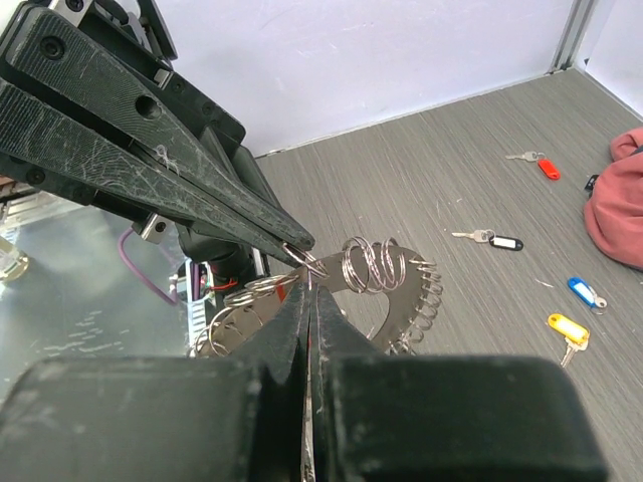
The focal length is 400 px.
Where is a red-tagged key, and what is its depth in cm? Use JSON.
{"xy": [546, 165], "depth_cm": 66.4}
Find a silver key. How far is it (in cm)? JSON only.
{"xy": [480, 235], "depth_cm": 60.9}
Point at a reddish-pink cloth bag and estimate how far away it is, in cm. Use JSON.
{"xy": [615, 205], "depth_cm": 55.2}
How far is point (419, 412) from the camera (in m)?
0.032
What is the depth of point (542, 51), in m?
0.829
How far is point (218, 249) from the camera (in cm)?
52.9
